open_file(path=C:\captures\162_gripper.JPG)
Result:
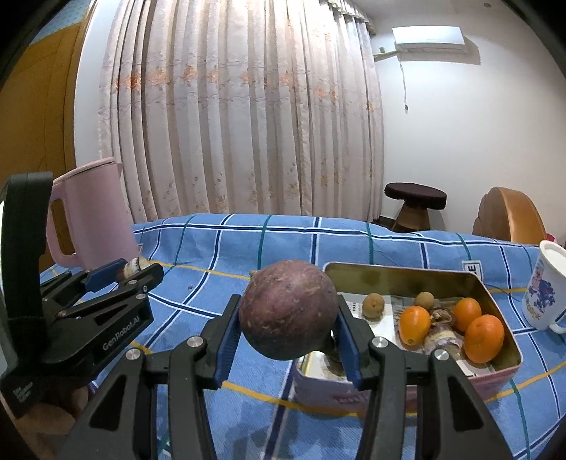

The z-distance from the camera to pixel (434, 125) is 158.6 centimeters.
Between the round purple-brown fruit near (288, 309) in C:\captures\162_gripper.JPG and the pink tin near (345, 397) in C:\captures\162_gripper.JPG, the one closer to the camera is the round purple-brown fruit.
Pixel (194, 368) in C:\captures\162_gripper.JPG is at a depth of 6.0 centimeters.
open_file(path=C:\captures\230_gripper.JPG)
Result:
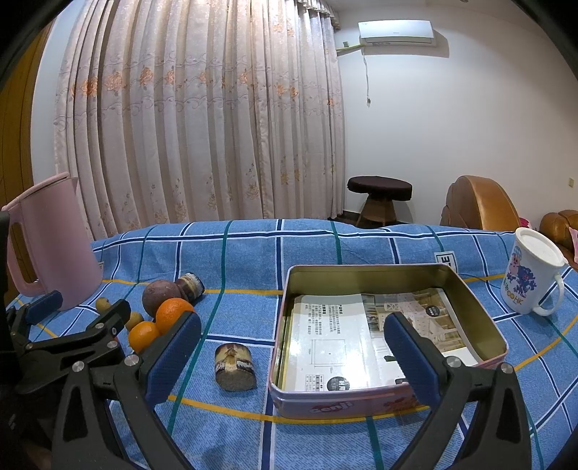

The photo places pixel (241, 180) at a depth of 126.4 centimeters.
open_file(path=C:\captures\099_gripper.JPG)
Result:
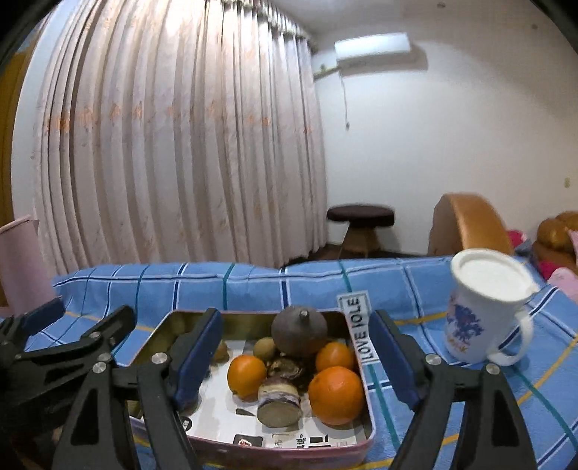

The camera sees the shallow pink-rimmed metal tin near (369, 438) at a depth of 8.8 centimeters.
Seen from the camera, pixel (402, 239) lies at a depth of 220.8 centimeters.
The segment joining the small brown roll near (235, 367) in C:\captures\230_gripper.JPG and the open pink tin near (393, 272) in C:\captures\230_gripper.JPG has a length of 19.5 centimeters.
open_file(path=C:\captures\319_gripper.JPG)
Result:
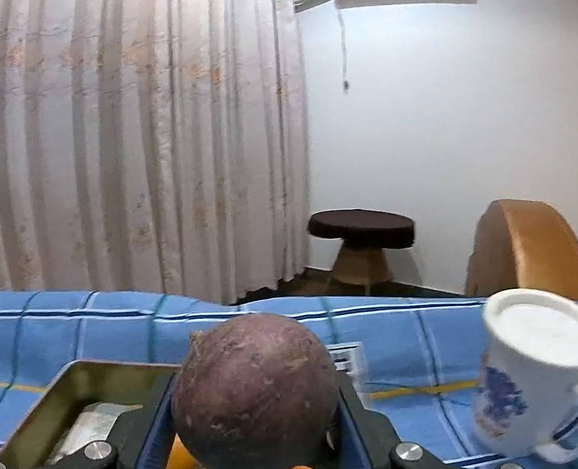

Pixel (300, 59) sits 231.3 centimeters from the camera.
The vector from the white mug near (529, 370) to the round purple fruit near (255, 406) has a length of 18.5 centimeters.
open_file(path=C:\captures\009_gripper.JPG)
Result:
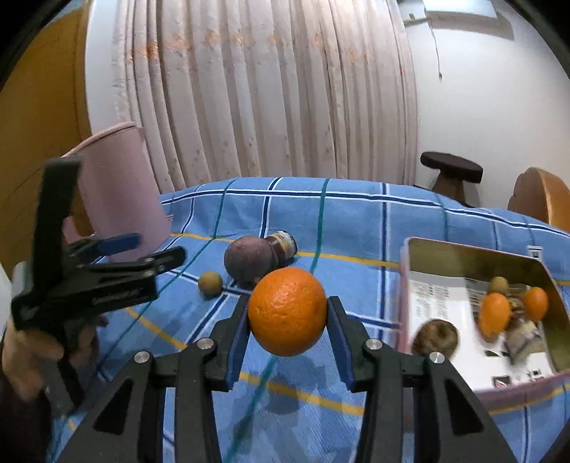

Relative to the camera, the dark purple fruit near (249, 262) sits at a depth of 20.6 centimeters.
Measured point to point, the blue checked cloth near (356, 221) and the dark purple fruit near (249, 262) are 13.1 centimeters apart.
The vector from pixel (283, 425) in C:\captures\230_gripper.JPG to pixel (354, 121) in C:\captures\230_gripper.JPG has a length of 257.0 centimeters.
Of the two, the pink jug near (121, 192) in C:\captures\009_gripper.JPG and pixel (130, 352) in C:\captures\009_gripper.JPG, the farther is the pink jug near (121, 192) in C:\captures\009_gripper.JPG.
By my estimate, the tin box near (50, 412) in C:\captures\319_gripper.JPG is 19.3 centimeters from the camera.
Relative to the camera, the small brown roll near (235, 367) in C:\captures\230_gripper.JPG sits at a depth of 14.7 centimeters.
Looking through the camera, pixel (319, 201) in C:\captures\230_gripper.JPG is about 207.9 centimeters away.
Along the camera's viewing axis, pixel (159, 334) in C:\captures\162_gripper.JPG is 20.1 centimeters out.
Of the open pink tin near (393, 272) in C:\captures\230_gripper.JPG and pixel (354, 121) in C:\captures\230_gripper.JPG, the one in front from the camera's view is the open pink tin near (393, 272) in C:\captures\230_gripper.JPG.
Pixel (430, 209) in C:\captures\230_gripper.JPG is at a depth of 202.4 centimeters.
